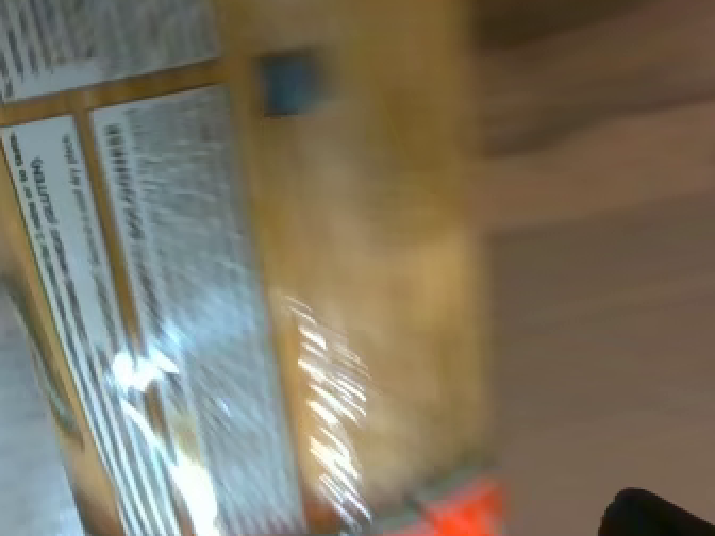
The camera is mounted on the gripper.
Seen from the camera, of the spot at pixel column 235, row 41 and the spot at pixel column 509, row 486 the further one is the spot at pixel column 509, row 486.
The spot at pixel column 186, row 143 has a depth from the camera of 9.2 cm.
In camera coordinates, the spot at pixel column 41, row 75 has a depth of 8.7 cm.
